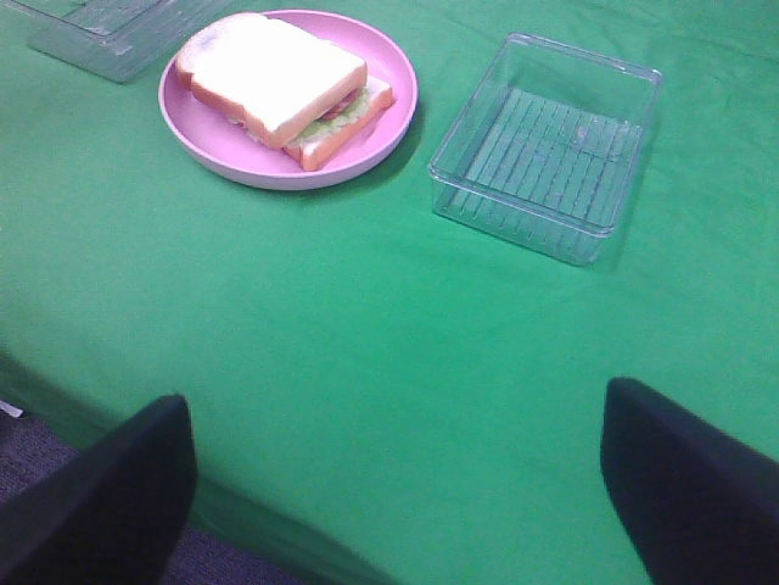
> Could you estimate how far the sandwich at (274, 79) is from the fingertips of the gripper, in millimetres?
roughly 422 millimeters
